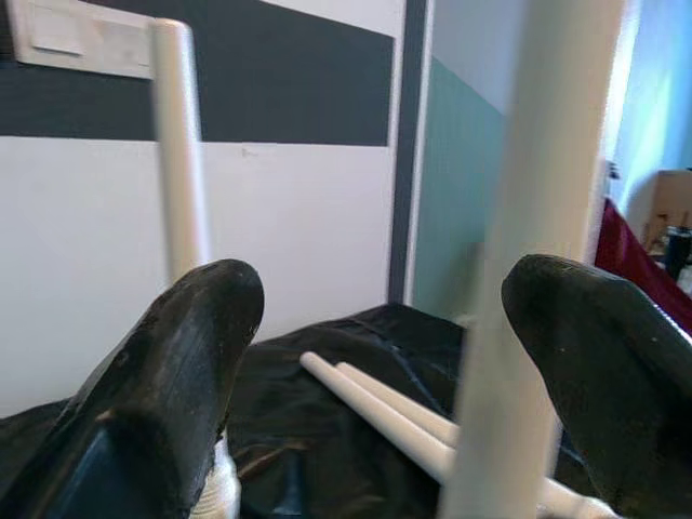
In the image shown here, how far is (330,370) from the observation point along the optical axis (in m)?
0.698

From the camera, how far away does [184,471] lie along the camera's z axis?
6.4 centimetres

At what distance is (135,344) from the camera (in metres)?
0.064

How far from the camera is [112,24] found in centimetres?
49.3

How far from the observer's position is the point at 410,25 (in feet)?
2.908

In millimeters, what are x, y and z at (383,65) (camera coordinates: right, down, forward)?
(65, -385, 855)

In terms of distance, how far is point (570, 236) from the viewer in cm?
10.7

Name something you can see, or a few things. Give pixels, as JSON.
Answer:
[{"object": "thin standing leg", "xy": [177, 162]}]

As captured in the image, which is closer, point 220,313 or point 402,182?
point 220,313

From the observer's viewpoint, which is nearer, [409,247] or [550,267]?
[550,267]

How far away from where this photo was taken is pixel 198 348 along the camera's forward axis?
0.068 meters

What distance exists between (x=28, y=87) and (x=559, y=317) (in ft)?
1.863

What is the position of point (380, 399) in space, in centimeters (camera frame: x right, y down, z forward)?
(4.1, 19.4, 60.8)

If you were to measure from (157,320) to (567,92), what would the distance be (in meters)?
0.103

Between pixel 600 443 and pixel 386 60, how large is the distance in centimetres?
89.9

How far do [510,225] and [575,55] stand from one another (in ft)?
0.139

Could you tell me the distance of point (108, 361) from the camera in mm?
62

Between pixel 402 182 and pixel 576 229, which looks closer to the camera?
pixel 576 229
